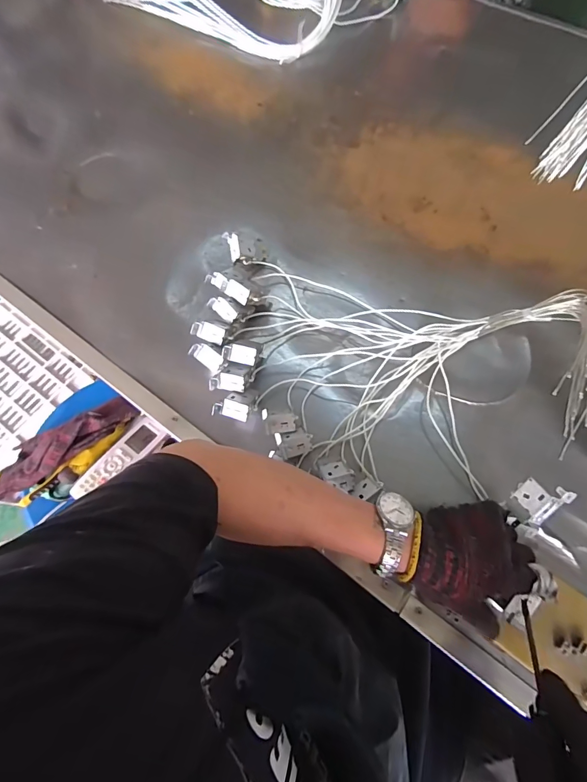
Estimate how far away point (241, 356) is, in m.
0.506
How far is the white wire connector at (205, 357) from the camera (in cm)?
51.8
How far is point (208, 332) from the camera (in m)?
0.528
